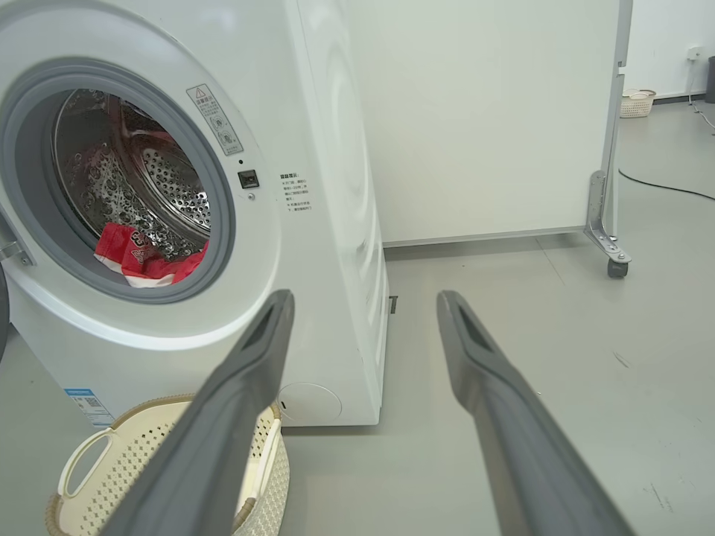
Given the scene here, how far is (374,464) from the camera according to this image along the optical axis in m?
0.55

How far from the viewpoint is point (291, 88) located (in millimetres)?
387

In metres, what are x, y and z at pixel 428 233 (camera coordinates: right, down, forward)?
(0.199, -0.098, 1.047)

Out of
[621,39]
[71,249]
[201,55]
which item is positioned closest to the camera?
[201,55]

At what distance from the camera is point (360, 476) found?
0.54m

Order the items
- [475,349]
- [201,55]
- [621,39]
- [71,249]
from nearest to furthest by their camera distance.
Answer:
[475,349] → [201,55] → [71,249] → [621,39]

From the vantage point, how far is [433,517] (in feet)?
1.52

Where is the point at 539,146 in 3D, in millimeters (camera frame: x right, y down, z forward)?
(437, -293, 906)

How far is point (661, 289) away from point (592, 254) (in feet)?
0.70

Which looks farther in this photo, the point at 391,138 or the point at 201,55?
the point at 391,138

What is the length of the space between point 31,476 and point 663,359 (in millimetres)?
1190

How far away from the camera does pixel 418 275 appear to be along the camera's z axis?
107.8cm

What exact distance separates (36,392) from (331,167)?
100.6 cm

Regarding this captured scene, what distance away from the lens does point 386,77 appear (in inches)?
34.98

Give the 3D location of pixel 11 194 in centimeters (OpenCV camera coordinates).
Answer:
(-46.6, -9.9, 47.6)

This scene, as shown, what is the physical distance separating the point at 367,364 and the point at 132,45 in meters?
0.49

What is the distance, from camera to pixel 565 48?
0.82 meters

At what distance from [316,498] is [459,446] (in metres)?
0.23

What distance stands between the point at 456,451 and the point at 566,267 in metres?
0.64

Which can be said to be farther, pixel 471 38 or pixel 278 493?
pixel 471 38

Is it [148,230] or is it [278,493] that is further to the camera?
[148,230]

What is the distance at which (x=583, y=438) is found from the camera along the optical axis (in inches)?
20.83

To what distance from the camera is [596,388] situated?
60.7cm
